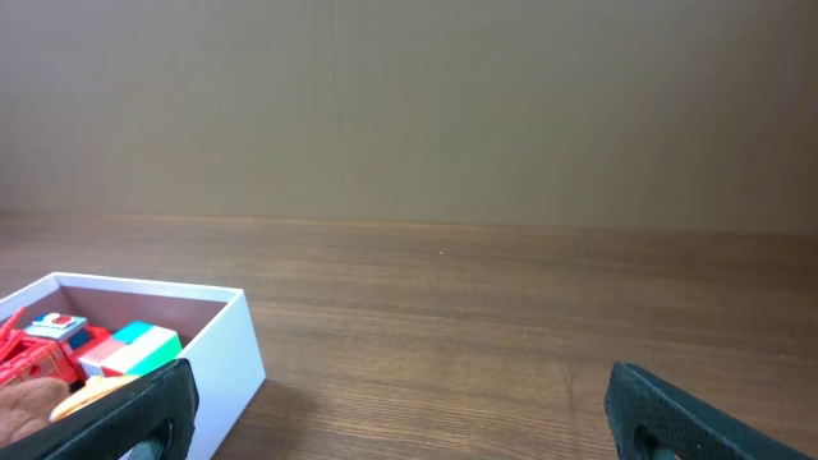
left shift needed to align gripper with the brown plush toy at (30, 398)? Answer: yes
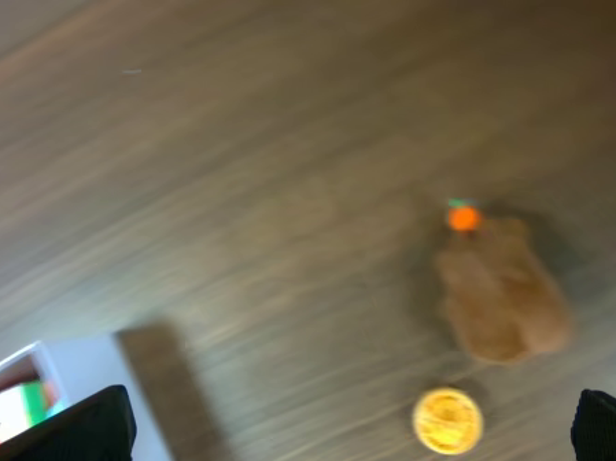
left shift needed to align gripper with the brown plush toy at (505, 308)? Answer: no
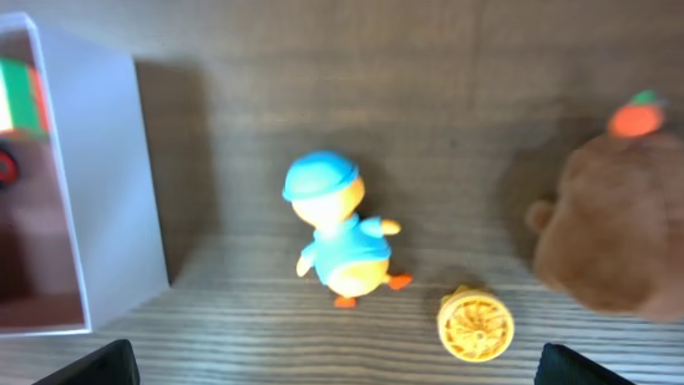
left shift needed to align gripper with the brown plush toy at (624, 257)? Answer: no
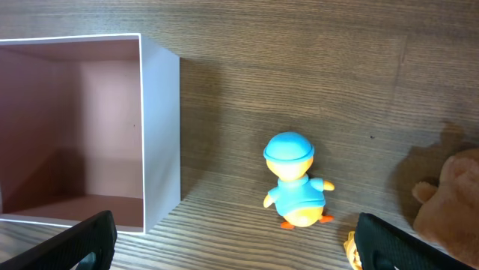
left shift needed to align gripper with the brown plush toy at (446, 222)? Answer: no
